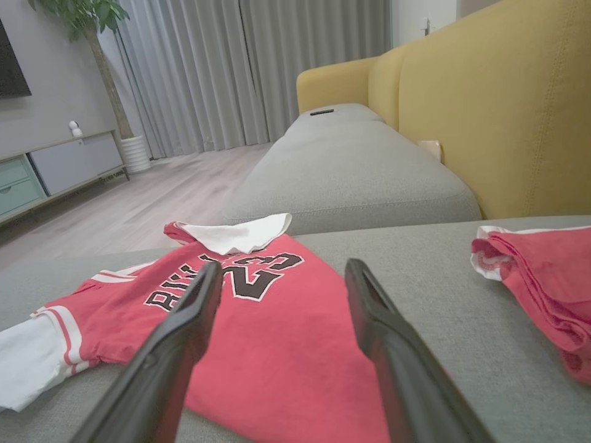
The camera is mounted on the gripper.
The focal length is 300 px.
Input: How far from the camera would you say the spot at column 95, row 46 is?
Output: 2872mm
Input: How much distance separates the camera from the spot at column 551, row 79?
Output: 466mm
Input: The spot at column 246, row 261 nearer to the lens than the spot at column 497, row 286? (Y/N)
Output: N
Input: Does the gap between the lens and the spot at column 2, row 178 exceed 800mm? (Y/N)
Output: Y
